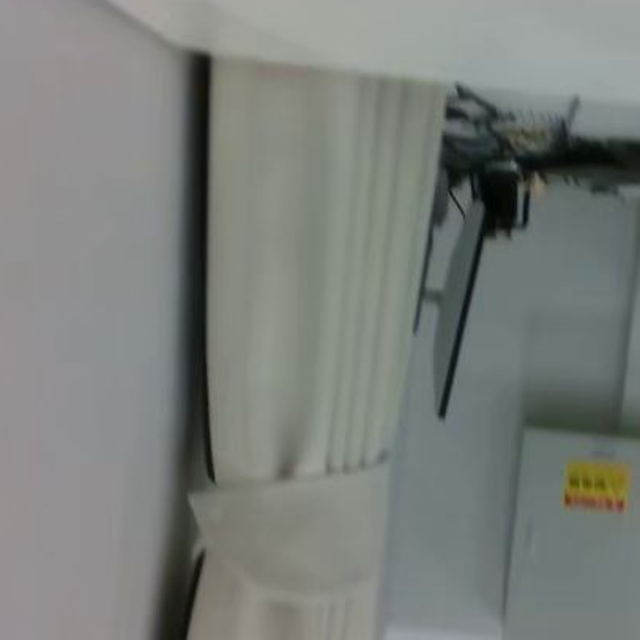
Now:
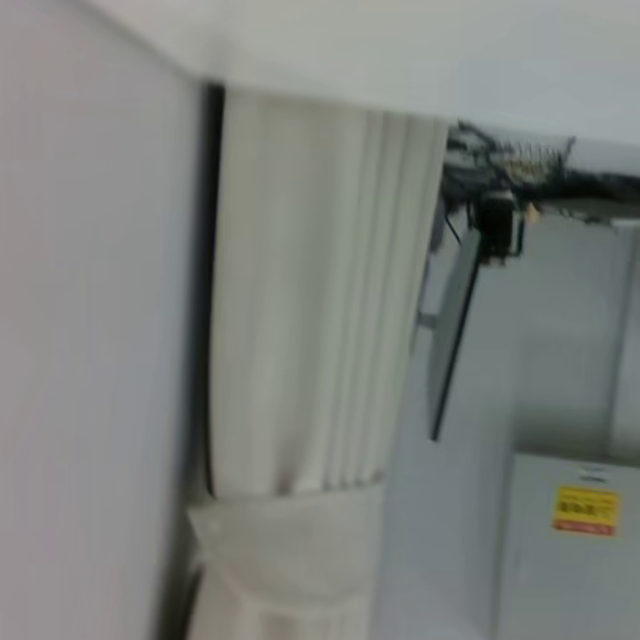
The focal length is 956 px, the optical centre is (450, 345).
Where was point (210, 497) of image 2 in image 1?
[211, 483]
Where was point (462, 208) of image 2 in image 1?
[465, 180]
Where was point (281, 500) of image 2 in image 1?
[283, 484]
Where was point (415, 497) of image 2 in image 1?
[425, 474]
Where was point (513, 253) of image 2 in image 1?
[518, 224]
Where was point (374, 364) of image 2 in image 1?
[375, 343]
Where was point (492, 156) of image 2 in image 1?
[494, 125]
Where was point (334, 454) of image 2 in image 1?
[337, 436]
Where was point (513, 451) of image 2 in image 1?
[523, 427]
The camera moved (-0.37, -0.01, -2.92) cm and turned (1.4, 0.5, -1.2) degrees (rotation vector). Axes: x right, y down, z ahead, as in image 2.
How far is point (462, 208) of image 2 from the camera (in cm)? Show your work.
In image 1: (465, 180)
Lens distortion: small
With the camera's turn undone = (465, 180) rotated by (-1.4, -0.5, 1.2) degrees = (460, 204)
Disparity in y = 204 - 208 = -4 px, too small to triangulate
Estimated depth: about 223.6 cm
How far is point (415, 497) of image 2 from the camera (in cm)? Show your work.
In image 1: (425, 474)
Lens distortion: small
With the camera's turn undone = (425, 474) rotated by (-1.4, -0.5, 1.2) degrees = (414, 497)
Disparity in x = 414 - 415 = -1 px, too small to triangulate
Estimated depth: about 343.7 cm
